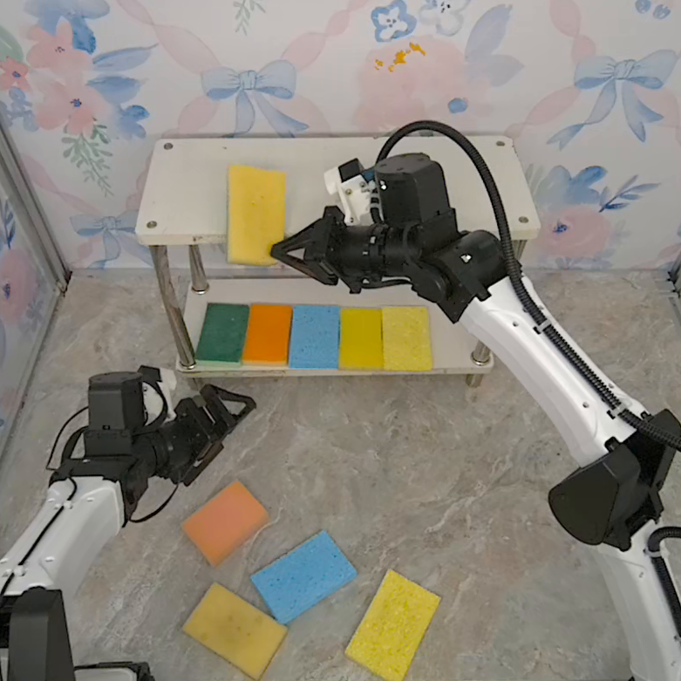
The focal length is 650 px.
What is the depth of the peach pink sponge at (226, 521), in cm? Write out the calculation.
Opposite edges: (199, 548), (254, 494)
True size ≈ 10.3 cm
Apparent size = √((254 − 199)² + (548 − 494)²) = 77 px
Depth = focal length × true size / apparent size = 650 × 10.3 / 77 = 86.9 cm
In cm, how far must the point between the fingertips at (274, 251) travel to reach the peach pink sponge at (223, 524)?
39.4
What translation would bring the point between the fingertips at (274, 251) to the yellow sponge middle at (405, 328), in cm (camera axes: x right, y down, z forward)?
18.7, 8.7, 26.5
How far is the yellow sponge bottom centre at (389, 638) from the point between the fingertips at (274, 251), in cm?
50.1
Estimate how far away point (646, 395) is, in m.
1.06
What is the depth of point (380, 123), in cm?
103.5
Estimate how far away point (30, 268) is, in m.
1.18
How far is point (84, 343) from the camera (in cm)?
113.0
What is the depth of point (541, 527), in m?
0.92
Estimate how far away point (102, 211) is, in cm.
115.7
